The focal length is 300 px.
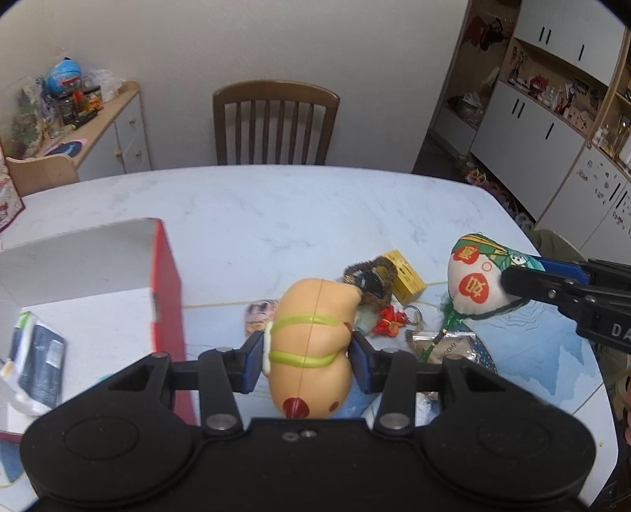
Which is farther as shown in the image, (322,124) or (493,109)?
(493,109)

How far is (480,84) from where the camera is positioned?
200.9cm

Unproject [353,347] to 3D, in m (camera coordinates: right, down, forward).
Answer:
(0.021, 0.037, 0.134)

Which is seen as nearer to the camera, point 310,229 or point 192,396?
point 192,396

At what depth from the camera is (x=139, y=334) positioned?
291mm

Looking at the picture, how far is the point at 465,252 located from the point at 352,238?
0.850 ft

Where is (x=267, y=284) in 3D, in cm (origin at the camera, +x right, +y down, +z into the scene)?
(-5.3, 2.0, 36.8)

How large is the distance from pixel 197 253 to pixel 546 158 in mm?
2307

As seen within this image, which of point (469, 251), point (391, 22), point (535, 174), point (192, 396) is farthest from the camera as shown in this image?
point (535, 174)

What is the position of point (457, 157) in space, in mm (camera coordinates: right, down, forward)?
(1375, -1034, 2350)

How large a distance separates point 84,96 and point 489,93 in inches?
114.00

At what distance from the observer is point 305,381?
124 millimetres

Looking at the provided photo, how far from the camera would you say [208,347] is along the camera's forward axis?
11.86 inches

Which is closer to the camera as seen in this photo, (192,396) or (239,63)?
(192,396)

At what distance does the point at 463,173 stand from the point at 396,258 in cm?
237.6

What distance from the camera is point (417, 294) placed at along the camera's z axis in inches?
14.44

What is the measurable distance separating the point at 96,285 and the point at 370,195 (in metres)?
0.468

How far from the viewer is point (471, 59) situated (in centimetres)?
201.3

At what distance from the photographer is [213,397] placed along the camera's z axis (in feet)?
0.229

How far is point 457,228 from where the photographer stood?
0.508 meters

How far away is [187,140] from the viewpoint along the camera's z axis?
3.403 feet

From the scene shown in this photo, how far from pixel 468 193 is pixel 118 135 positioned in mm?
975

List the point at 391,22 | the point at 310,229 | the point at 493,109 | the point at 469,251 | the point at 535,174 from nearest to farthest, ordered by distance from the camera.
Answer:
the point at 469,251 < the point at 310,229 < the point at 391,22 < the point at 535,174 < the point at 493,109
